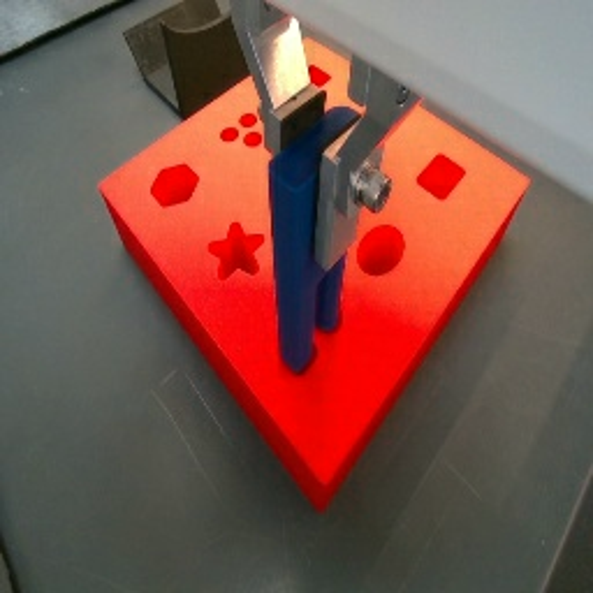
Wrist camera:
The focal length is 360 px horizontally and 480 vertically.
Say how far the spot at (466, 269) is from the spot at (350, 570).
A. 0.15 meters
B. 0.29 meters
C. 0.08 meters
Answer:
A.
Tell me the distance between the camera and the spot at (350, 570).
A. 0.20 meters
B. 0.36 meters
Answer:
A.
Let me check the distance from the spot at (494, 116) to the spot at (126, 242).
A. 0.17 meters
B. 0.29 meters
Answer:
B.
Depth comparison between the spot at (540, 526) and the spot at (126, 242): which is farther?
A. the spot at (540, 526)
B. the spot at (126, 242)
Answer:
B.
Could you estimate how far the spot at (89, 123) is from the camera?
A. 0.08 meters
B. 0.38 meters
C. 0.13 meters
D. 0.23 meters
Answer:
B.
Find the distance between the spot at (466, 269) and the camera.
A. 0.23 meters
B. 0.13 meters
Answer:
A.
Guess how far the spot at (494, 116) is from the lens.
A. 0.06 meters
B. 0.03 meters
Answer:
A.
